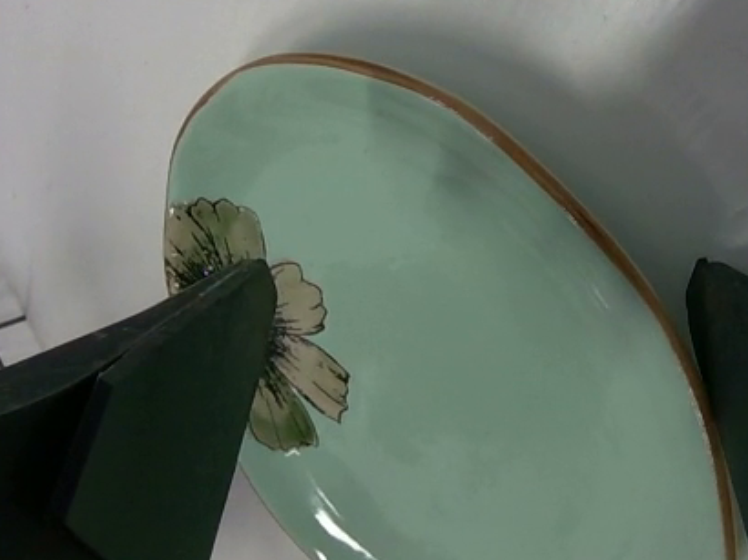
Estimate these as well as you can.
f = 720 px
The sideways direction that takes the gripper toward the painted flower at column 210, row 236 is left.
Moving the painted flower at column 210, row 236 over to the teal plate at column 480, row 436 requires a horizontal shift in the frame to the right.
The teal plate at column 480, row 436 is the target; the vertical direction the painted flower at column 210, row 236 needs to travel in the image is down.
